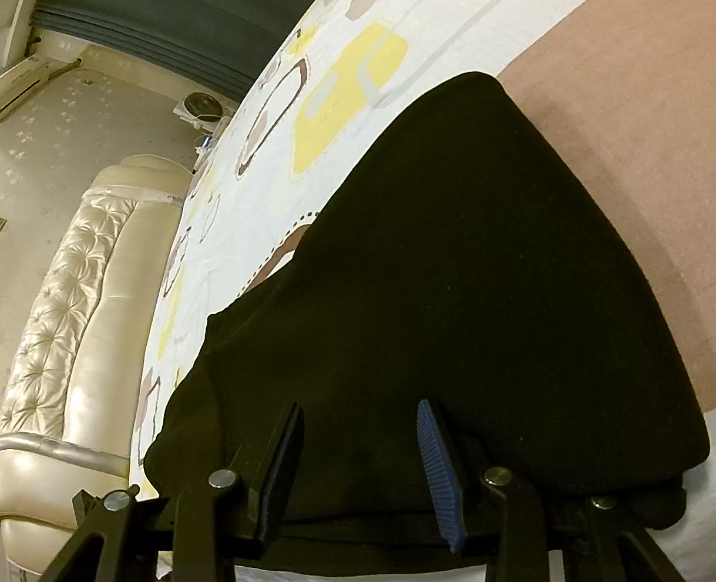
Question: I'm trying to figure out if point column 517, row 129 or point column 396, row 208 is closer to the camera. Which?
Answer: Point column 517, row 129

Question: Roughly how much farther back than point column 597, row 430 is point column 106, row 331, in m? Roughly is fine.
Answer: 1.00 m

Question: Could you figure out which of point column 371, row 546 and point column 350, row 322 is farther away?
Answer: Point column 350, row 322

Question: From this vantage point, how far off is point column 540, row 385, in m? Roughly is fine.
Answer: 0.09 m

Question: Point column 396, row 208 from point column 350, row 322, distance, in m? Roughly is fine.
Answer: 0.05 m

